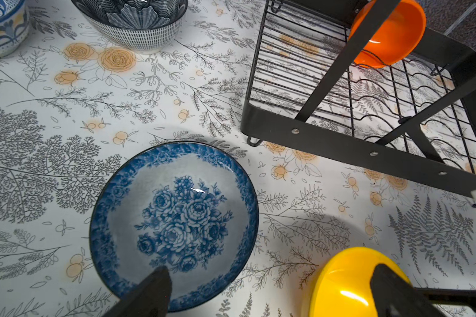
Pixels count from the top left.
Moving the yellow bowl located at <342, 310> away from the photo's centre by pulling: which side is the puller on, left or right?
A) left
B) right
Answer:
B
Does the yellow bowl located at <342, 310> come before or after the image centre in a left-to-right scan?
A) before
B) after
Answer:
B
